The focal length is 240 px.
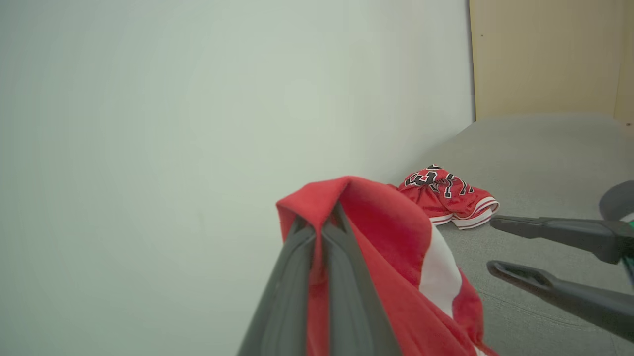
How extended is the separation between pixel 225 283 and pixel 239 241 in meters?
0.11

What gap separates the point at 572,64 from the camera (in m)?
0.88

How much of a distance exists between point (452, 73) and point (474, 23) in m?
0.22

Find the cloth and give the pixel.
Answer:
(392, 222)

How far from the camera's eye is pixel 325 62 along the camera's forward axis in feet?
2.25

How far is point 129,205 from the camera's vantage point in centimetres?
44.2

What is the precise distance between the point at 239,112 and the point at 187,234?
0.975 ft

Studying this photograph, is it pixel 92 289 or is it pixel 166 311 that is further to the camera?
pixel 166 311

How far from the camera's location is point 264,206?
623 millimetres

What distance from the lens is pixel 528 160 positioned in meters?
0.64

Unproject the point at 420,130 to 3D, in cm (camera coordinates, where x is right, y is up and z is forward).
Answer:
(44.7, 25.2, 104.9)

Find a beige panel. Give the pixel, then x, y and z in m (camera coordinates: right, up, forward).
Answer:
(545, 55), at (0.928, 0.546, 0.928)

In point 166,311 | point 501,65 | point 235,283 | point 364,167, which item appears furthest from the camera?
point 501,65

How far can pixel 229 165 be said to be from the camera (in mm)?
553

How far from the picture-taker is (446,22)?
1066 millimetres

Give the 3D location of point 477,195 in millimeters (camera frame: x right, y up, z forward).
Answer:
(309, -14, 460)

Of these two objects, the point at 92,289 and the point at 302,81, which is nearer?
the point at 92,289

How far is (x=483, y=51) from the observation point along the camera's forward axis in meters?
1.06

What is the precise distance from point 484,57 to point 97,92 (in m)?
1.40
